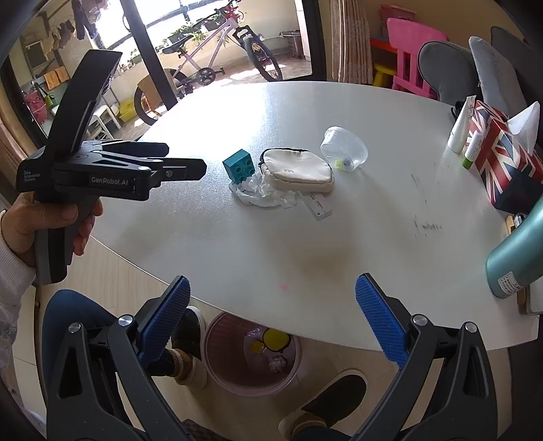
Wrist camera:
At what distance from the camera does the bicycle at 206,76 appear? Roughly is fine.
approx. 130 centimetres
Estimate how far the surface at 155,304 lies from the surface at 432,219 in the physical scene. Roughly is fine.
approx. 27 centimetres
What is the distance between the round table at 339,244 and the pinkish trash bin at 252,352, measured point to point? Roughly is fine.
approx. 50 centimetres
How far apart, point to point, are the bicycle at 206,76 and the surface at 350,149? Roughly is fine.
approx. 162 centimetres
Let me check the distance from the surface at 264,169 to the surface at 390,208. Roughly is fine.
approx. 15 centimetres
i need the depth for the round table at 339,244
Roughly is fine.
approx. 20 centimetres
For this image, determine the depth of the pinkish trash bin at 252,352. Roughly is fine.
approx. 53 centimetres
